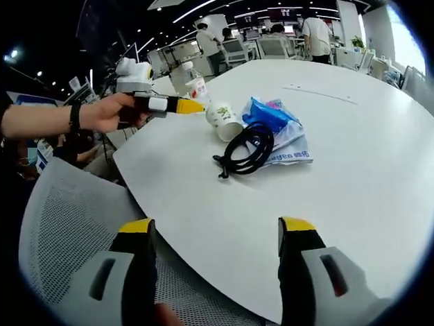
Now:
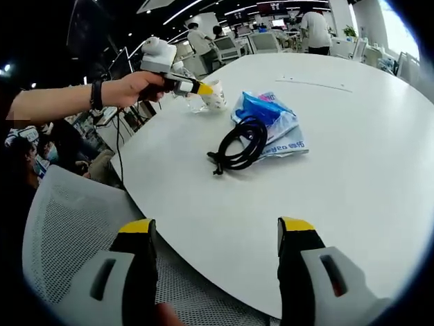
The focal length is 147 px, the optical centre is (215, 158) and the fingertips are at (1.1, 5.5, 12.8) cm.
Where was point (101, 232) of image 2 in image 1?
[101, 228]
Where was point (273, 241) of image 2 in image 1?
[273, 244]
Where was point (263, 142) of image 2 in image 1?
[269, 148]
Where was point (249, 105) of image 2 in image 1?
[256, 111]
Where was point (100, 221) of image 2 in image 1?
[100, 217]
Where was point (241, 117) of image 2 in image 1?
[248, 122]
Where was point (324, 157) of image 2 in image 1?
[328, 168]
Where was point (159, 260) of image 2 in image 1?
[157, 259]
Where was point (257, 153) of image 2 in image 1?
[263, 159]
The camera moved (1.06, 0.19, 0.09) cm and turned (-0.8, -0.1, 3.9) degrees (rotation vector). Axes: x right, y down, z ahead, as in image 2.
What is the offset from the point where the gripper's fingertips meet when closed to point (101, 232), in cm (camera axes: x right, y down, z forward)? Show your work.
In image 1: (101, 228)
Lens distortion: too large to triangulate
Depth ≈ 15.0 cm
Right of the camera ≈ -17.2 cm
Down from the camera ≈ 11.3 cm
From the fingertips = (right, down, depth) - fingertips = (-17.2, 11.3, 15.0) - (1.1, 5.5, 12.8) = (-18.3, 5.8, 2.2) cm
Between the fingers? no
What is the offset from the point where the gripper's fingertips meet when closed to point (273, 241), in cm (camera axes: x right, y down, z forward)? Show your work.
In image 1: (273, 244)
Lens distortion: too large to triangulate
Depth ≈ 15.0 cm
Right of the camera ≈ 7.2 cm
Down from the camera ≈ 10.2 cm
From the fingertips = (right, down, depth) - fingertips = (7.2, 10.2, 15.0) - (1.1, 5.5, 12.8) = (6.1, 4.7, 2.2) cm
Between the fingers? no
